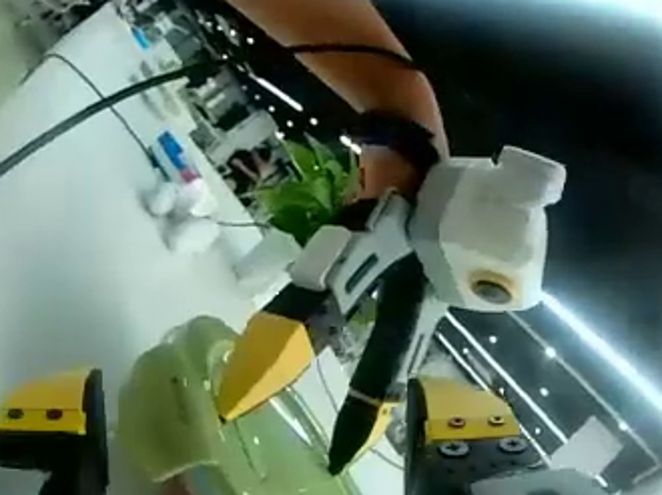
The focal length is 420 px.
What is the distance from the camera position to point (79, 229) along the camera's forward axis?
0.279m

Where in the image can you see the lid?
(257, 457)

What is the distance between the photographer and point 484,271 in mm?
194

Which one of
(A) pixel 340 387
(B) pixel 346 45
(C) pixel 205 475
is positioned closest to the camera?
(C) pixel 205 475

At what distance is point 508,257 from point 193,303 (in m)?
0.355

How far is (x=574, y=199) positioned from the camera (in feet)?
9.817

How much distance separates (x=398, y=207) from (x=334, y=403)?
0.694 metres

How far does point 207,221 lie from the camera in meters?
0.551

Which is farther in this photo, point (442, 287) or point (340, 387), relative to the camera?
point (340, 387)

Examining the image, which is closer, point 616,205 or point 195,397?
point 195,397

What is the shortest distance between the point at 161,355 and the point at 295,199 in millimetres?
562

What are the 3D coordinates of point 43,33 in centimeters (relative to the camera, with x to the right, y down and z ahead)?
(-219.0, -159.4, 238.7)

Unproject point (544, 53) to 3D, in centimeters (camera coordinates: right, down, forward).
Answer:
(146.4, -120.3, 234.3)

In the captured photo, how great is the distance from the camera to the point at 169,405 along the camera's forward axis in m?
0.128

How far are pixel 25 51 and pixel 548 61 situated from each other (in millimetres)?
3524

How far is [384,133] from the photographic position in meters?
0.226

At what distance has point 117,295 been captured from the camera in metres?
0.282

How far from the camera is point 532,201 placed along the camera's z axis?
181mm
